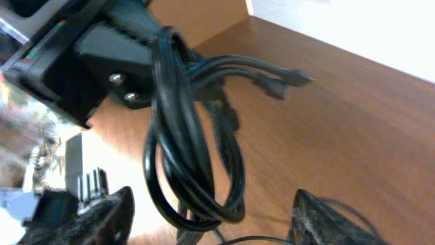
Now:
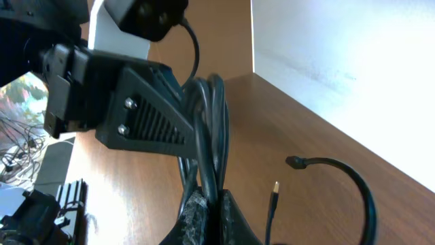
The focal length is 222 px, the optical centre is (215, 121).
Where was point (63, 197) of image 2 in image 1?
[85, 187]
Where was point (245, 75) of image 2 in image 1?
[242, 21]
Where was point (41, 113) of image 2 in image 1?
[49, 109]
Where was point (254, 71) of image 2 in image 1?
[250, 14]
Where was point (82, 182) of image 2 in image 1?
[99, 170]
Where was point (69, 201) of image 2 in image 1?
[91, 190]
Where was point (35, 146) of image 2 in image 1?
[54, 142]
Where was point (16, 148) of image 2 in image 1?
[38, 147]
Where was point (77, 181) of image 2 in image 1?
[94, 170]
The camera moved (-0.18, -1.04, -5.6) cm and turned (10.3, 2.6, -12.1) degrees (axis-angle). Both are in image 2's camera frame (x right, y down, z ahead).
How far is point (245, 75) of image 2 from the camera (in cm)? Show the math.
Match in image 1: (242, 21)
Lens distortion: small
Corrected for the turn = (242, 21) rotated by (-10.3, -2.6, 12.1) degrees = (246, 72)
Parallax in y = 72 − 75 = -3 px, too small to triangulate
Depth ≈ 107.5 cm
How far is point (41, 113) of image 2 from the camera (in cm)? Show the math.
Match in image 1: (49, 109)
Lens distortion: small
Corrected for the turn = (49, 109) rotated by (-10.3, -2.6, 12.1) degrees = (36, 112)
Parallax in x = 36 − 41 = -5 px, too small to triangulate
Depth ≈ 233.0 cm
